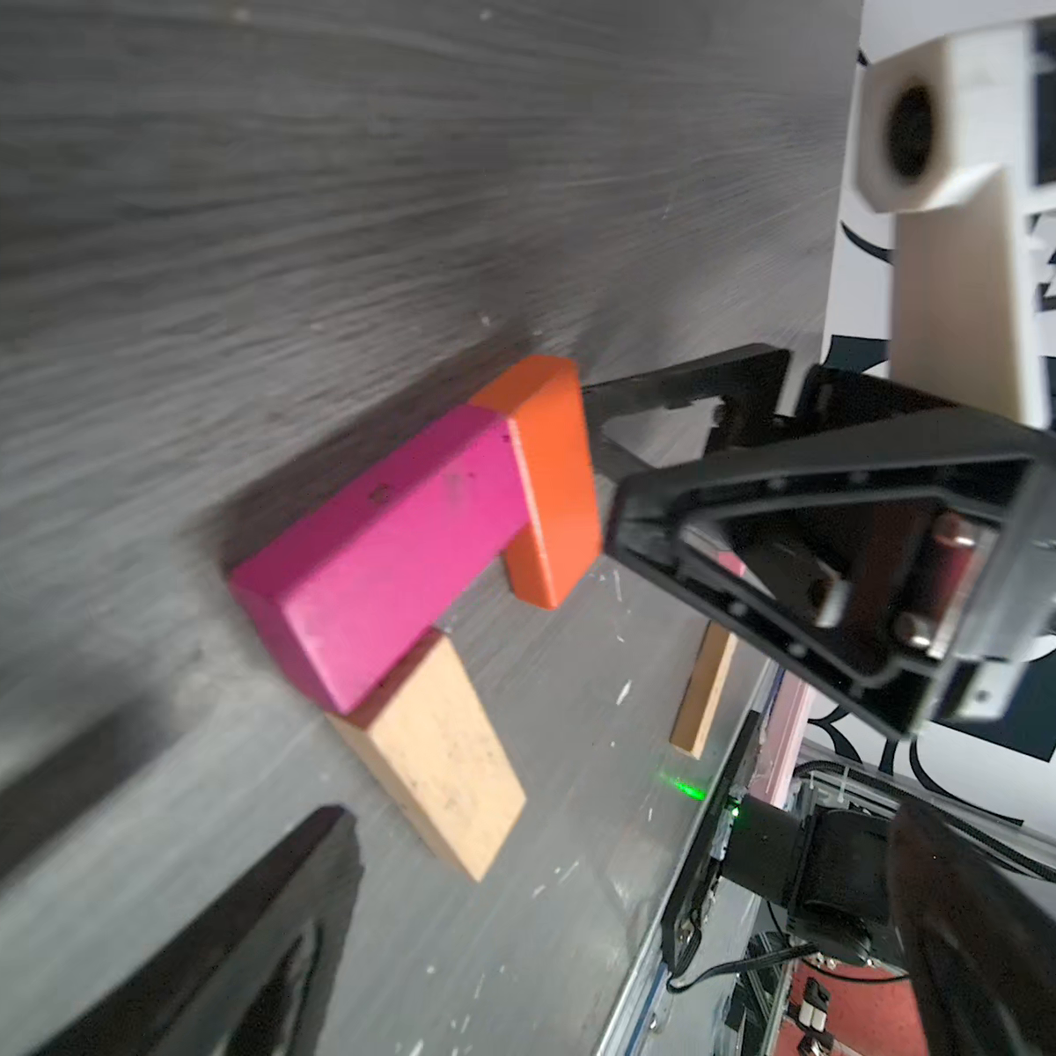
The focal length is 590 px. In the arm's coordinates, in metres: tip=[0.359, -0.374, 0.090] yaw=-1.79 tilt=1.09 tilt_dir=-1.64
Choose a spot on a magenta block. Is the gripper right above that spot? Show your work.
Magenta block: pixel (386, 548)
Going straight down, the gripper lands at: (388, 738)
Gap right in the picture ≈ 0.004 m
Gap up in the picture ≈ 0.038 m
Picture right, in the arm's axes = (cos(yaw), sin(yaw)) = (cos(-1.79), sin(-1.79)) = (-0.217, -0.976)
Picture up, in the arm's axes = (-sin(yaw), cos(yaw)) = (0.976, -0.217)
Move = gap right × picture right + gap up × picture up = 0.004 × (-0.217, -0.976) + 0.038 × (0.976, -0.217) = (0.036, -0.012) m
New position = tip + move = (0.359, -0.374) + (0.036, -0.012) = (0.395, -0.386) m
Distance to move = √(0.036² + (-0.012)²) = 0.038 m
Lined up (within 0.02 m)? 0.038 ≥ 0.02, so no
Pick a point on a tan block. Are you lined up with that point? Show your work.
Tan block: pixel (443, 759)
Going straight down, the gripper lands at: (388, 738)
Gap right in the picture ≈ 0.015 m
Gap up in the picture ≈ -0.016 m
Picture right, in the arm's axes = (cos(yaw), sin(yaw)) = (cos(-1.79), sin(-1.79)) = (-0.217, -0.976)
Picture up, in the arm's axes = (-sin(yaw), cos(yaw)) = (0.976, -0.217)
Move = gap right × picture right + gap up × picture up = 0.015 × (-0.217, -0.976) + (-0.016) × (0.976, -0.217) = (-0.019, -0.011) m
New position = tip + move = (0.359, -0.374) + (-0.019, -0.011) = (0.340, -0.385) m
Distance to move = √((-0.019)² + (-0.011)²) = 0.022 m
Lined up (within 0.02 m)? 0.022 ≥ 0.02, so no
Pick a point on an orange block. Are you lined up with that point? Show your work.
Orange block: pixel (553, 476)
Going straight down, the gripper lands at: (388, 738)
Gap right in the picture ≈ 0.056 m
Gap up in the picture ≈ 0.037 m
Picture right, in the arm's axes = (cos(yaw), sin(yaw)) = (cos(-1.79), sin(-1.79)) = (-0.217, -0.976)
Picture up, in the arm's axes = (-sin(yaw), cos(yaw)) = (0.976, -0.217)
Move = gap right × picture right + gap up × picture up = 0.056 × (-0.217, -0.976) + 0.037 × (0.976, -0.217) = (0.024, -0.063) m
New position = tip + move = (0.359, -0.374) + (0.024, -0.063) = (0.383, -0.437) m
Distance to move = √(0.024² + (-0.063)²) = 0.067 m
Lined up (within 0.02 m)? 0.067 ≥ 0.02, so no
